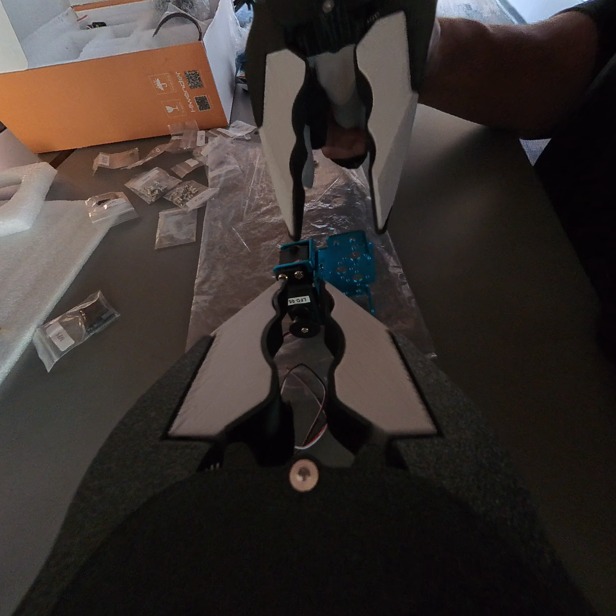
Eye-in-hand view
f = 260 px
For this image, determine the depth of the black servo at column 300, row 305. 15.6 cm
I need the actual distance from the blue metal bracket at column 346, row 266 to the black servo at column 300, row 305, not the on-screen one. 4.3 cm
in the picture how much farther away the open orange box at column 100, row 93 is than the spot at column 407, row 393 24.5 cm
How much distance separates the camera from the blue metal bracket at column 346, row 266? 17.2 cm
